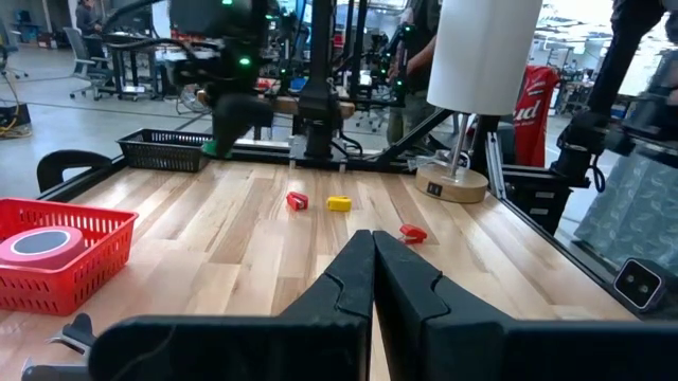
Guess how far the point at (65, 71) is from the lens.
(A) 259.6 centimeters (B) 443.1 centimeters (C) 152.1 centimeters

B

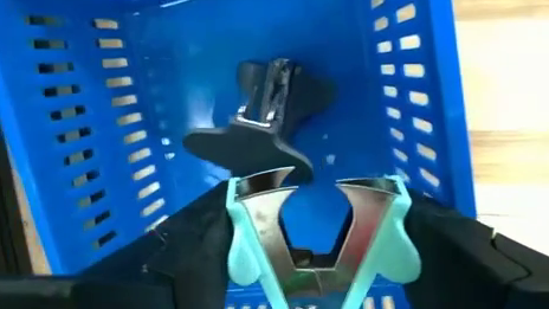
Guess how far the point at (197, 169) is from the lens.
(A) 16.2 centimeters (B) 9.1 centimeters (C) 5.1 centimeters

A

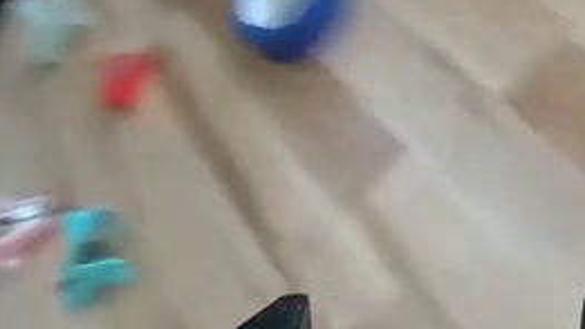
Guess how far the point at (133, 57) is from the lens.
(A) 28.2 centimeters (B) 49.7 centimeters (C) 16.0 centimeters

B

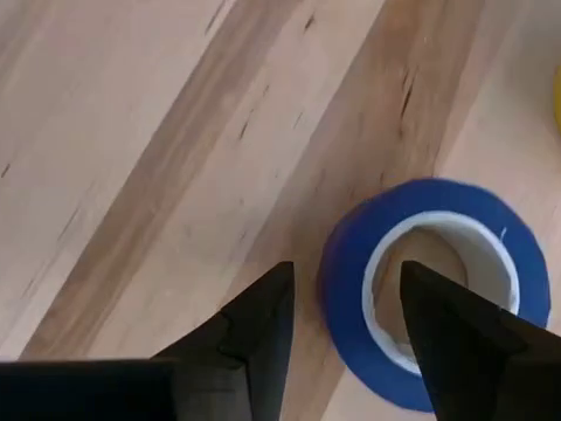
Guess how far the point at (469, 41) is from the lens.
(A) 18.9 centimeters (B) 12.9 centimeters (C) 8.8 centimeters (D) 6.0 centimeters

B

